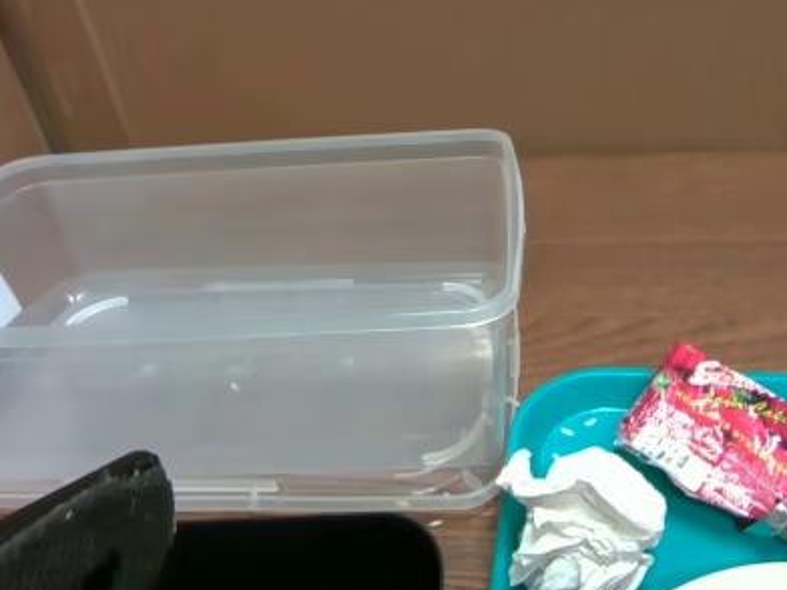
[request] Which way, right or left, should the robot turn its wrist to bring the white tissue to the middle of the picture?
[reply] Right
[request] Which direction, right or left, would a camera pan that heads toward the crinkled red snack wrapper?
[reply] Right
[request] Stitching this image onto the right end of a panorama, would the crinkled red snack wrapper sit nearer the stitch line than the far edge?
[reply] No
[request] If the white tissue gets towed away from the middle of the image, which side goes last, left or right?
[reply] Left
